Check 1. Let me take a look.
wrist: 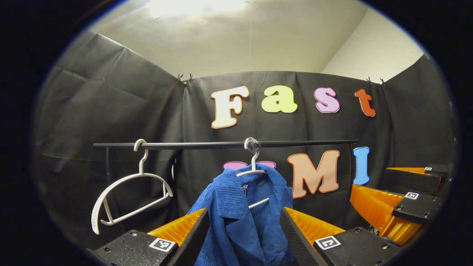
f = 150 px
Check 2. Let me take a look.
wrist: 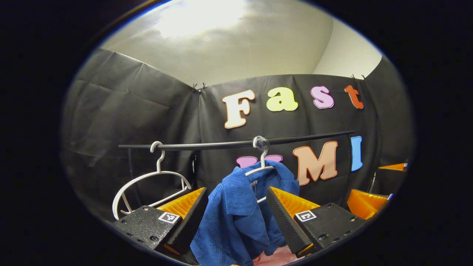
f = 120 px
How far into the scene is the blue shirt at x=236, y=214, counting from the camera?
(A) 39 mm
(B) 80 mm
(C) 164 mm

C

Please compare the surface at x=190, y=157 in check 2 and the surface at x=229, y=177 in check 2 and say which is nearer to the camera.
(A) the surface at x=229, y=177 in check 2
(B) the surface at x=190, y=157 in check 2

A

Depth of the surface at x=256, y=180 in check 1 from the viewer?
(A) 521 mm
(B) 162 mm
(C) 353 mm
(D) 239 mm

C

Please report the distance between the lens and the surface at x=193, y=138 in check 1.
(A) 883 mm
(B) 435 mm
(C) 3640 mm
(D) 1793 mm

A

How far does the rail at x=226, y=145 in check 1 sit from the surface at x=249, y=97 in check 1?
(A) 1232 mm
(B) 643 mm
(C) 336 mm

B

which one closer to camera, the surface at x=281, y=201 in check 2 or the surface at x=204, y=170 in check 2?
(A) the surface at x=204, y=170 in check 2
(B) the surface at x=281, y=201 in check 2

B

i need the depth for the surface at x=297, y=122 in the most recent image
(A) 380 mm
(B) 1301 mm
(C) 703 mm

C

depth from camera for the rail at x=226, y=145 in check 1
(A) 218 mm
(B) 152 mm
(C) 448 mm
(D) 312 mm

D

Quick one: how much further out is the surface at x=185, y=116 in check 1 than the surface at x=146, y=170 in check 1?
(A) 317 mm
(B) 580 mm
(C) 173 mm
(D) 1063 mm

A

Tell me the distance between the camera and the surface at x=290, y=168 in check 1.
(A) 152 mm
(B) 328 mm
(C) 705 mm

C

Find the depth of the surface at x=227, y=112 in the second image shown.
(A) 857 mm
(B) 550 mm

A

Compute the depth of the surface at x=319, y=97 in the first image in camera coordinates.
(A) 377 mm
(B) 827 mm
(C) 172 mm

B

